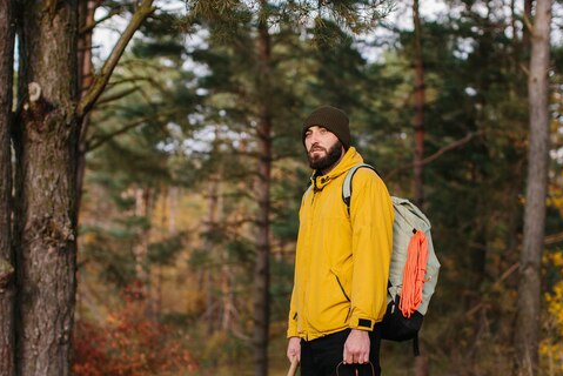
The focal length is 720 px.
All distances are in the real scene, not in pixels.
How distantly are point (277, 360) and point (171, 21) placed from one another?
85.6ft

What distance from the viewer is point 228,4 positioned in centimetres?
446

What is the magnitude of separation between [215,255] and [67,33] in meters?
17.1

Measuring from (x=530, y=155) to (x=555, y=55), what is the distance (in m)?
3.99

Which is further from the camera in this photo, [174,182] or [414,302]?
[174,182]

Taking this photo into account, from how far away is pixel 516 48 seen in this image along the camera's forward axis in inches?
534

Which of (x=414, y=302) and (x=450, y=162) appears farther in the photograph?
(x=450, y=162)

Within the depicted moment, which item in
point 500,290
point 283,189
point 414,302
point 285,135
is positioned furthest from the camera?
point 283,189

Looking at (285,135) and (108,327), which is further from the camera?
(285,135)

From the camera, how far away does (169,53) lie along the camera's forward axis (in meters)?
13.9

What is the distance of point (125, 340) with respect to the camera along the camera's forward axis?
363 inches

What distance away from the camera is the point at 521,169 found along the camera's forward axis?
45.4 ft

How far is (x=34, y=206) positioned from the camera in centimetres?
477

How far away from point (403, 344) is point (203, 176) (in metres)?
5.49

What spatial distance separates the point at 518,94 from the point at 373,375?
994 centimetres

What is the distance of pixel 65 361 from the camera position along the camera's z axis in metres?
4.85

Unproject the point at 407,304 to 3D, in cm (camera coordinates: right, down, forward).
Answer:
(63, 58, 355)

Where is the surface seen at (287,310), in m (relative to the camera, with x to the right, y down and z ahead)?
(0.16, 3.28, 19.09)

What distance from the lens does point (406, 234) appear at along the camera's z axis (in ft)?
12.1

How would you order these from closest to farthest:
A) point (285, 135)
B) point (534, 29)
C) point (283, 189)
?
point (534, 29) → point (285, 135) → point (283, 189)

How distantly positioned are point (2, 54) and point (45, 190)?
2.99 ft

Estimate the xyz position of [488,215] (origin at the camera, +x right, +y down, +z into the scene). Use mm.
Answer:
(4305, 576, 14902)

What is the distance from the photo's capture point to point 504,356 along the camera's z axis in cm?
1080
